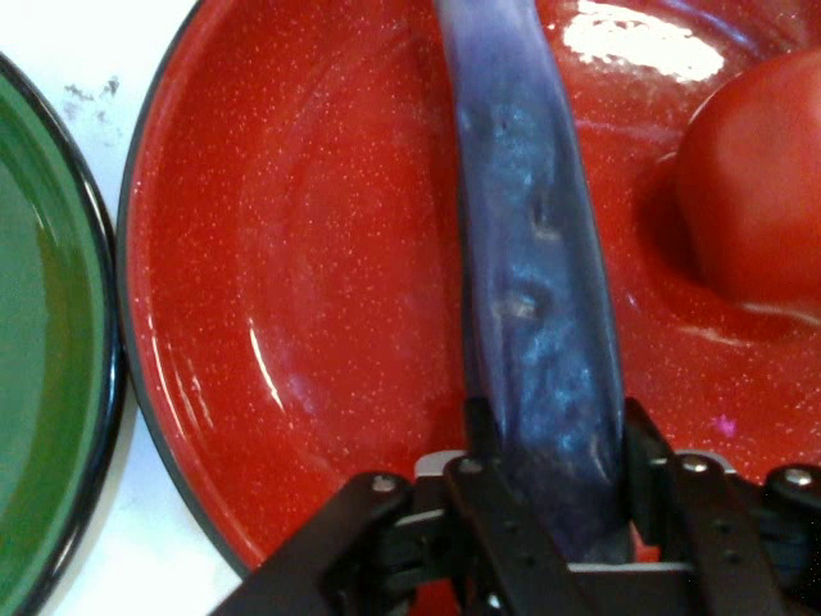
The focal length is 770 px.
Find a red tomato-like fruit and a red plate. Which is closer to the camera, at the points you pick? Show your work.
Red tomato-like fruit: pixel (757, 193), depth ≈ 19.4 cm
Red plate: pixel (309, 322), depth ≈ 23.2 cm
Compare the depths: 19.4 < 23.2
Closer to the camera: red tomato-like fruit
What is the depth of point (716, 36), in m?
0.25
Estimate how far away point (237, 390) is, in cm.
21.8
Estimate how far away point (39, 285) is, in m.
0.23
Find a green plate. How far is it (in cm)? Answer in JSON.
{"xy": [39, 386], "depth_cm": 22.4}
